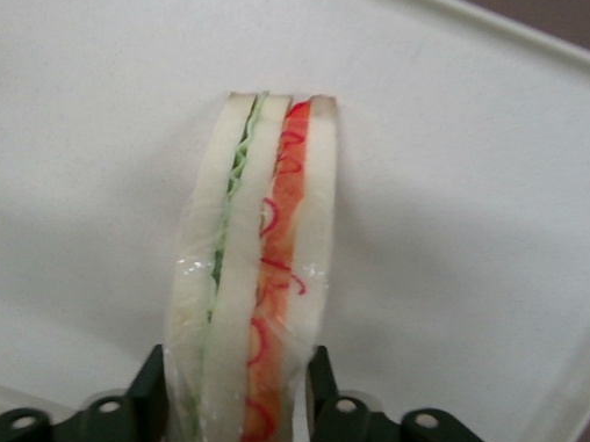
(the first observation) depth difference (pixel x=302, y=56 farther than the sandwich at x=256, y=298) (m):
0.054
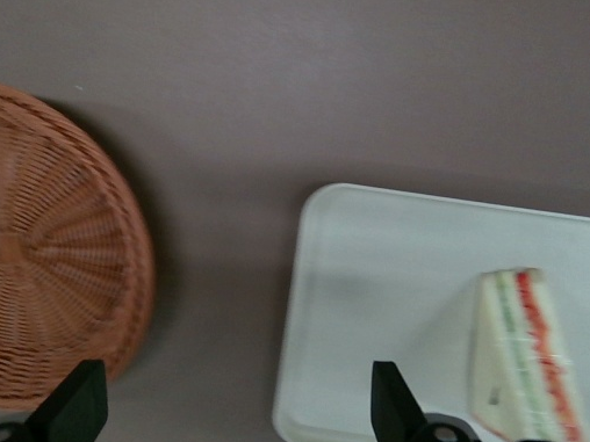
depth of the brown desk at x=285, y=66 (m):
0.369
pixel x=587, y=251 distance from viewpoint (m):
0.391
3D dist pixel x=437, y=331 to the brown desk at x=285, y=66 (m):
0.270
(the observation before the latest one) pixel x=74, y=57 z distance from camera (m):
0.192
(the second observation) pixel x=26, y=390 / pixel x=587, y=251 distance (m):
0.518
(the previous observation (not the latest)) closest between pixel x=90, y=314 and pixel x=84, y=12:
pixel x=84, y=12
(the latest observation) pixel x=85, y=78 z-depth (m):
0.378
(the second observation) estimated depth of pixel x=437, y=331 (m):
0.416
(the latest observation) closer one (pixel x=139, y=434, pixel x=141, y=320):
pixel x=141, y=320
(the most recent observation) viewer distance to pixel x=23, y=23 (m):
0.370
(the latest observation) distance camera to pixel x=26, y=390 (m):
0.410
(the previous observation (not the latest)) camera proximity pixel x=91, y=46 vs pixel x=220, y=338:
pixel x=220, y=338
